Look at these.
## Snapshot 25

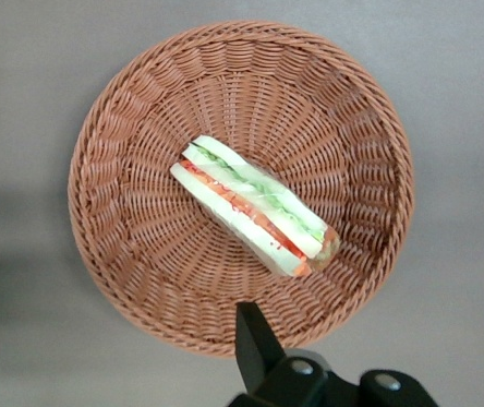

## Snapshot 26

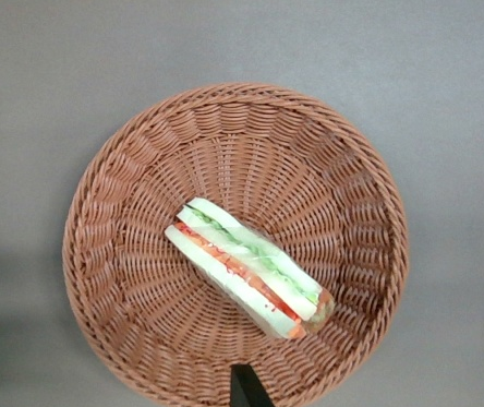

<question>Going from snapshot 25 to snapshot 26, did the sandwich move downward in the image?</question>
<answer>yes</answer>
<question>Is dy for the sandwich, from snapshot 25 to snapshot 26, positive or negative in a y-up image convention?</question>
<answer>negative</answer>
